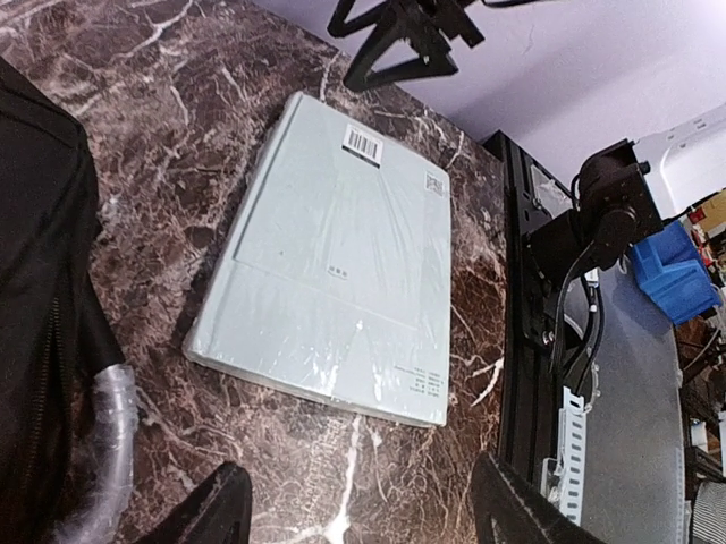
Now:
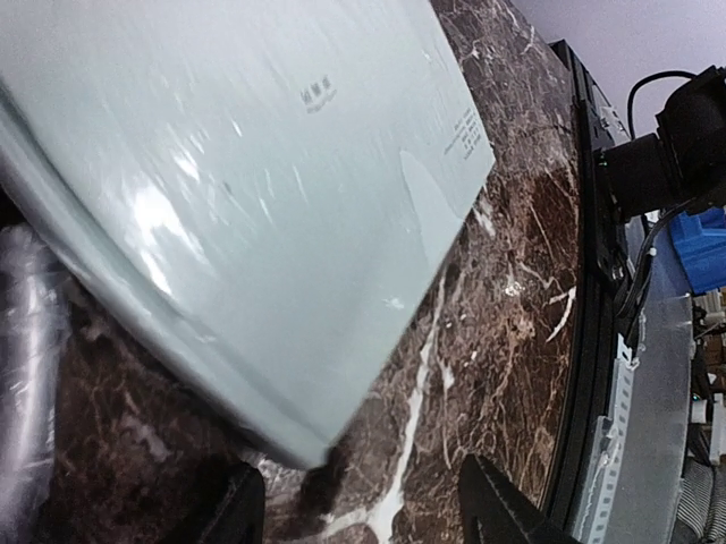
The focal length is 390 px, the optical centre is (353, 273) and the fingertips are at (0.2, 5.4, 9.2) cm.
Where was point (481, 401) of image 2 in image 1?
[408, 454]
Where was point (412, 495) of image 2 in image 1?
[356, 519]
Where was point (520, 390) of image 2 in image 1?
[446, 445]
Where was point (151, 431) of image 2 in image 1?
[184, 473]
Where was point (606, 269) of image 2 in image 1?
[536, 337]
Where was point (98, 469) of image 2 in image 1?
[154, 496]
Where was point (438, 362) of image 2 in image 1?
[367, 429]
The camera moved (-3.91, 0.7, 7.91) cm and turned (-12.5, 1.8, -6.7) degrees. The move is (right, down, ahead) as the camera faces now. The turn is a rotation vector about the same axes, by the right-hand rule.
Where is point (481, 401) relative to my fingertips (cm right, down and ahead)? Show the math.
In image 1: (408, 454)
Lens distortion: noticeable, but triangulation still works here
Corrected for the turn = (408, 454) rotated by (12.5, -1.8, 6.7) degrees = (377, 362)
Shift in x = 377 - 481 = -104 px
Pixels from centre = 377 - 353 = 24 px
Depth = (focal length * move right - pixels from centre * move ahead) / shift = (390 * (-3.91) - 24 * 7.91) / (-104) = (-1524.9 - 189.84) / (-104) = -1714.74 / (-104) = 16.5 cm
Right of the camera: about 5.8 cm
Down from the camera: about 5.8 cm
Offset = (right, down, depth) - fingertips = (5.8, 5.8, 16.5) - (0.2, 5.4, 9.2) = (5.6, 0.4, 7.3) cm
Between the fingers? no
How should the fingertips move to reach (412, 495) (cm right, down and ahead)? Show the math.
In image 1: (356, 519)
Lens distortion: too large to triangulate
Depth by eye: about 12.7 cm
Right of the camera: about 2.2 cm
Down from the camera: about 8.2 cm
Offset = (right, down, depth) - fingertips = (2.2, 8.2, 12.7) - (0.2, 5.4, 9.2) = (2.0, 2.8, 3.5) cm
Between the fingers? no
